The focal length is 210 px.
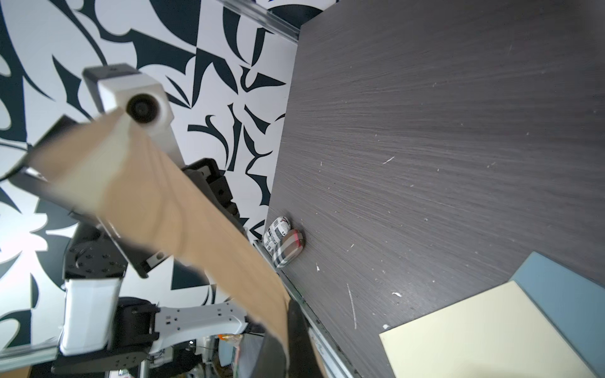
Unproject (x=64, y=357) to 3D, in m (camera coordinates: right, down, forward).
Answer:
(-0.353, 0.242, 0.328)

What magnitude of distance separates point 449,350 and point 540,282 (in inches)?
5.35

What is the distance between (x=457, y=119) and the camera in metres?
0.296

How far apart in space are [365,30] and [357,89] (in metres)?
0.114

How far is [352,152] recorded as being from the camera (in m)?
0.455

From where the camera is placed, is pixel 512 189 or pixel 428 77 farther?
pixel 428 77

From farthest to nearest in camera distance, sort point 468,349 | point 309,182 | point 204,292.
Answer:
1. point 204,292
2. point 309,182
3. point 468,349

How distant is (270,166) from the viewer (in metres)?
0.824

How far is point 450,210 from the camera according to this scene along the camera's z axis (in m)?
0.294

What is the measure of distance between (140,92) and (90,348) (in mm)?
427

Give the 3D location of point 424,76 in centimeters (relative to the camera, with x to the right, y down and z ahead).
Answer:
(21.4, -17.2, 33.9)

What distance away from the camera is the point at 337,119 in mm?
502

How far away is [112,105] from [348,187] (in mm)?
406

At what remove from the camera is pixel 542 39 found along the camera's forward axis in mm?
233

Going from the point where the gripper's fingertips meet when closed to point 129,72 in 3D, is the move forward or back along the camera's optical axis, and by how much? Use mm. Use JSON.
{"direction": "forward", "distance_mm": 46}

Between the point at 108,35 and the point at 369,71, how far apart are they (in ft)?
2.072

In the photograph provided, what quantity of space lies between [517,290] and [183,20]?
84.5 centimetres

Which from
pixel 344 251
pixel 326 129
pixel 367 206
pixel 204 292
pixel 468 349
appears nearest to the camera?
pixel 468 349

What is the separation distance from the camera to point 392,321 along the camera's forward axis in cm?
35.5

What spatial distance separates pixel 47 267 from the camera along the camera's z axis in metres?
0.564

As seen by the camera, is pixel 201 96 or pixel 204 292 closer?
pixel 201 96

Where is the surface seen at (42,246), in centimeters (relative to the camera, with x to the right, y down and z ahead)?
(-64.9, 13.6, 54.9)

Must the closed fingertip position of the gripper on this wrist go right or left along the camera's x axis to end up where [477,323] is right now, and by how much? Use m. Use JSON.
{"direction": "right", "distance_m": 0.229}

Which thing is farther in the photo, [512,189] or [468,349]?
[468,349]

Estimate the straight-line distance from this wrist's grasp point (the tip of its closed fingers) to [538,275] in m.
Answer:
0.290

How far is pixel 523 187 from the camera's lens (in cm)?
23.6

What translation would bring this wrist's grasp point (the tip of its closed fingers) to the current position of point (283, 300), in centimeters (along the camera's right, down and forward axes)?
(-0.4, -0.8, -0.7)
